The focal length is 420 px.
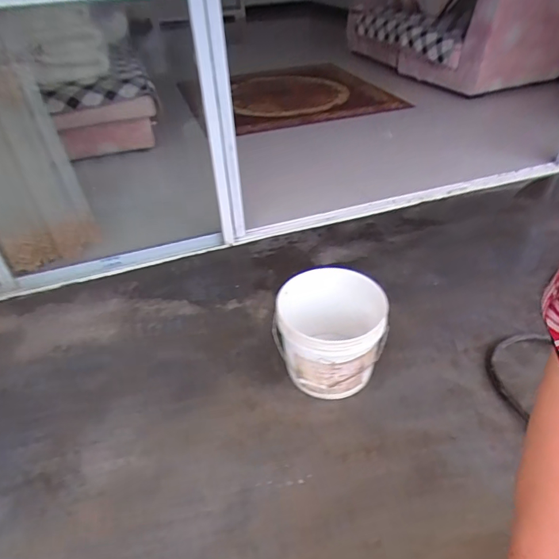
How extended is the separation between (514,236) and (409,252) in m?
0.524

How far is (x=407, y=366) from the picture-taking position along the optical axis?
4.583 ft

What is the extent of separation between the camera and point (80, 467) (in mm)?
1179

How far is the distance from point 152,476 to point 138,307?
2.493ft

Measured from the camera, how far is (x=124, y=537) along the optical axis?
1.023m

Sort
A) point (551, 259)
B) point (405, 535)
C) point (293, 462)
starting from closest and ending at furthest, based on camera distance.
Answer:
point (405, 535)
point (293, 462)
point (551, 259)

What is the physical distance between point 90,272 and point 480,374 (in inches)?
65.24

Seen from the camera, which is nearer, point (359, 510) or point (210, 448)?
point (359, 510)

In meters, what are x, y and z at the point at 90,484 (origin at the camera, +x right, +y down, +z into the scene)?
(-0.509, 0.552, 1.140)

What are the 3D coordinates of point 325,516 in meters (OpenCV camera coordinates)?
(0.111, 0.578, 1.032)

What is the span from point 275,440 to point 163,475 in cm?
31.7

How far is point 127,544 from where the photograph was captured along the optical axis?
3.319 feet

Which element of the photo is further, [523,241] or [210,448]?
[523,241]

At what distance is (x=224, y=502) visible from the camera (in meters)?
1.065

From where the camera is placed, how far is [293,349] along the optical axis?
1.203 metres

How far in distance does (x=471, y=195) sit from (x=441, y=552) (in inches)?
78.48

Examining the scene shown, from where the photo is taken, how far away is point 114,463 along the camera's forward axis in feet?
3.883

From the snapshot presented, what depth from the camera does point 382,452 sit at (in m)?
1.160

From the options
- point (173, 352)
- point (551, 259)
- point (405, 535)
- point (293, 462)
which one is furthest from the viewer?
point (551, 259)

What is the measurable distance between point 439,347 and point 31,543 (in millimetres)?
1302

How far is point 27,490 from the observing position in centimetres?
113.8

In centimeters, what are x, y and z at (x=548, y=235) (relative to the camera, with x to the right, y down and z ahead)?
(129.0, -21.1, 202.6)

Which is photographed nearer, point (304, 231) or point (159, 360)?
point (159, 360)
